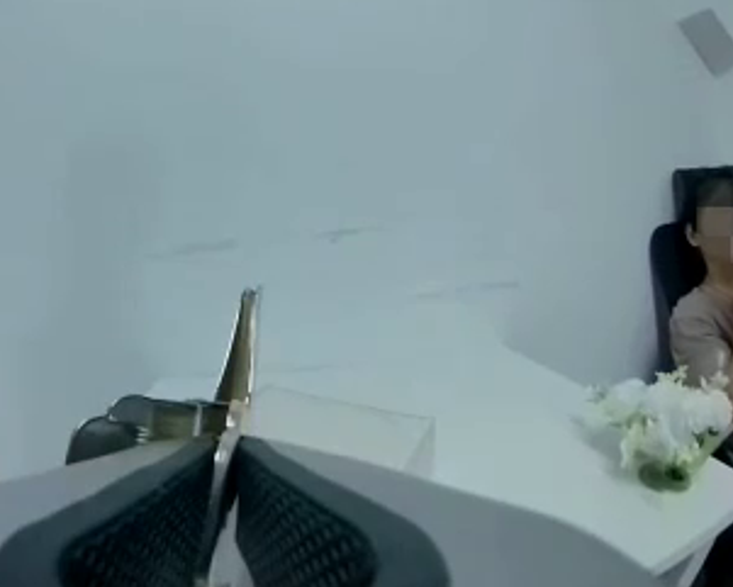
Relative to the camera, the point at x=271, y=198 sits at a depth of 74.3 cm.
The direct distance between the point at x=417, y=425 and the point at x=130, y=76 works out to 87.7 cm.
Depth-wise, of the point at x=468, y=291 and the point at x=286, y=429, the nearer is the point at x=286, y=429.
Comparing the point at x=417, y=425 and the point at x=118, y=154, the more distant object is the point at x=118, y=154.
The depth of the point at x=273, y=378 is 76.1 cm.
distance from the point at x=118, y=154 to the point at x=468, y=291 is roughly 85.2 cm
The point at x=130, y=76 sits 62.2 cm from the camera.
